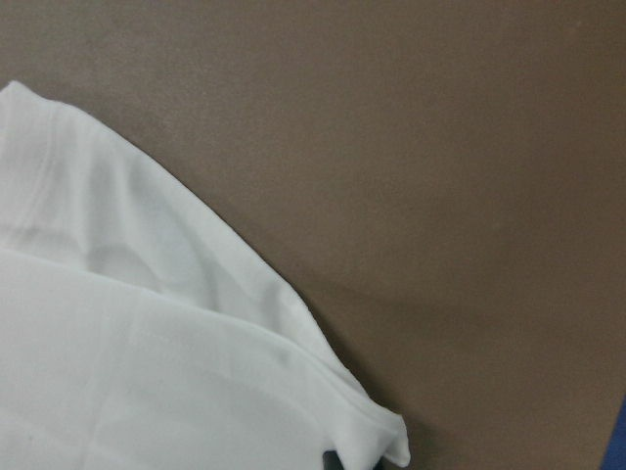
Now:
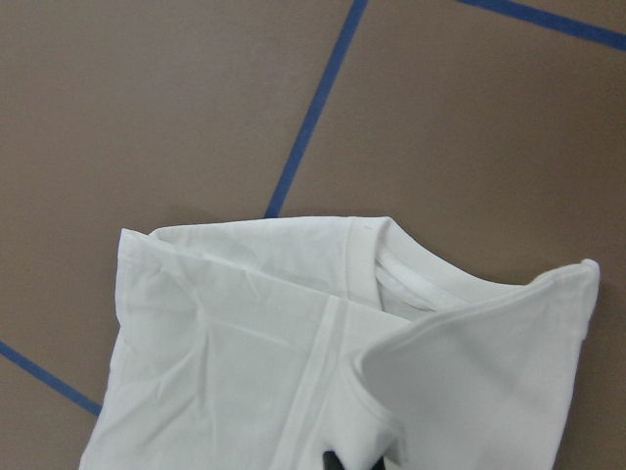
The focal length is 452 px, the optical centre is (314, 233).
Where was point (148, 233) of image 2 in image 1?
out of view
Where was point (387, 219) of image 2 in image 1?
out of view
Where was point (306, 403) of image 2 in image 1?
out of view
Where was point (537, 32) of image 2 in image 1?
out of view
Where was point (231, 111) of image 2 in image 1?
out of view
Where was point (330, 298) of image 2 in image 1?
out of view
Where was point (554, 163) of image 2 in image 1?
out of view
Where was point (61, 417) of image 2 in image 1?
out of view
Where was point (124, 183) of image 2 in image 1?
out of view
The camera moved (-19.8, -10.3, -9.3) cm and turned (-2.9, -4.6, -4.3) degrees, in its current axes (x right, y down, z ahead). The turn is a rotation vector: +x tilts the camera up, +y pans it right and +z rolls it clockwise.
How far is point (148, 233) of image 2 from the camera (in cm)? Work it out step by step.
Match in image 1: out of view, so can't triangulate
Depth ≈ 35.9 cm
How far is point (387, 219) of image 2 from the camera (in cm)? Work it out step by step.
Match in image 1: out of view, so can't triangulate
Depth ≈ 30.4 cm
